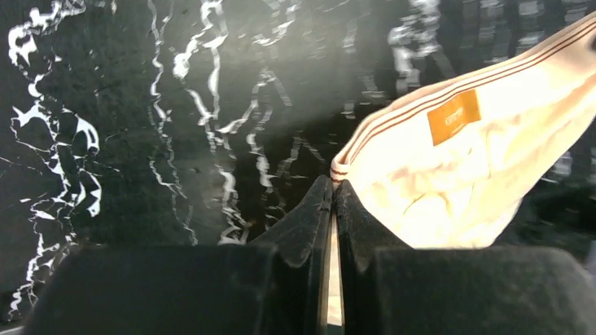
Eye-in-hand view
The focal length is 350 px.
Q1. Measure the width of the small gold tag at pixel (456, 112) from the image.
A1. 23 millimetres

